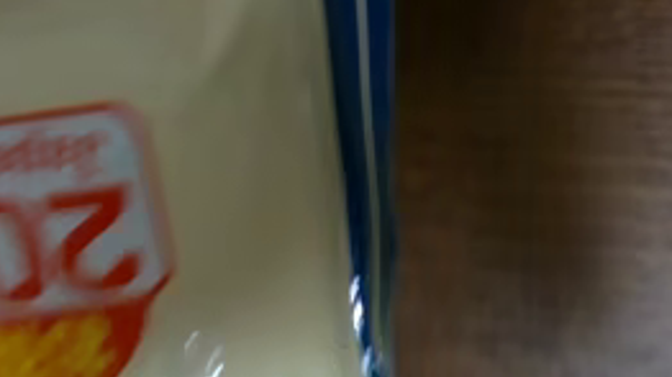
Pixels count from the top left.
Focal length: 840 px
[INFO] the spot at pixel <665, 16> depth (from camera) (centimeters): 10.3
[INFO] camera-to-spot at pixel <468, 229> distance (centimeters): 11.5
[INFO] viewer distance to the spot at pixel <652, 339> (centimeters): 11.6
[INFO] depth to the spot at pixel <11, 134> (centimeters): 9.9
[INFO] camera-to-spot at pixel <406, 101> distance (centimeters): 11.1
